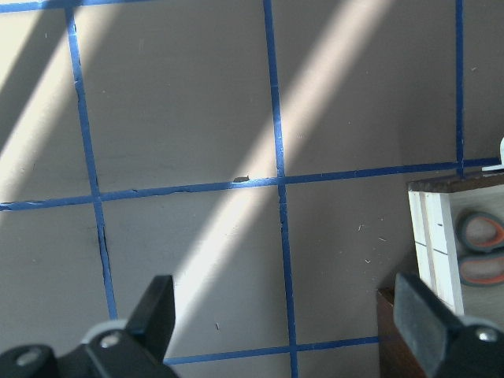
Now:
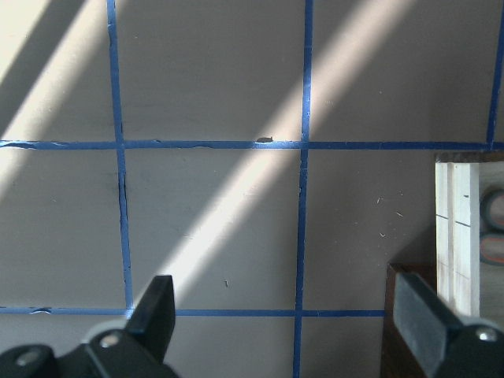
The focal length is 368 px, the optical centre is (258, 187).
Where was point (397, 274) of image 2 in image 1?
[386, 300]
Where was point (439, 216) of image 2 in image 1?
[417, 243]
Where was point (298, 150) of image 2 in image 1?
[275, 186]
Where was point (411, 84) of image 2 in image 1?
[378, 112]
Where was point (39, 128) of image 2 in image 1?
[13, 189]
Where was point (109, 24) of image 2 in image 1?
[75, 81]
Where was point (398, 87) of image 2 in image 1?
[366, 116]
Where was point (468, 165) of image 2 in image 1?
[438, 195]
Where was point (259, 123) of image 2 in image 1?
[234, 163]
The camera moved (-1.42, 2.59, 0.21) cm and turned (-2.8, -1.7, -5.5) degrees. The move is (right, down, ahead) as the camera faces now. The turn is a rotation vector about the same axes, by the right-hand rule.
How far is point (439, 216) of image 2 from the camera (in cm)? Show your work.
Same point in image 1: (417, 243)
Lens distortion: small
Corrected for the turn = (417, 243) rotated by (2.8, 1.7, 5.5) degrees = (424, 241)
Disparity in y = 241 - 216 = 25 px
Pixels from centre = 241 - 187 = 54 px
Depth = (focal length * move down - pixels from centre * move ahead) / disparity = (368 * 2.59 - 54 * 0.21) / 25 = (953.12 - 11.34) / 25 = 941.78 / 25 = 37.7 cm
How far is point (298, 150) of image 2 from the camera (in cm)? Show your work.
Same point in image 1: (275, 186)
Lens distortion: small
Corrected for the turn = (275, 186) rotated by (2.8, 1.7, 5.5) degrees = (287, 170)
Disparity in y = 170 - 150 = 20 px
Pixels from centre = 170 - 187 = -17 px
Depth = (focal length * move down - pixels from centre * move ahead) / disparity = (368 * 2.59 - (-17) * 0.21) / 20 = (953.12 - (-3.57)) / 20 = 956.69 / 20 = 47.8 cm
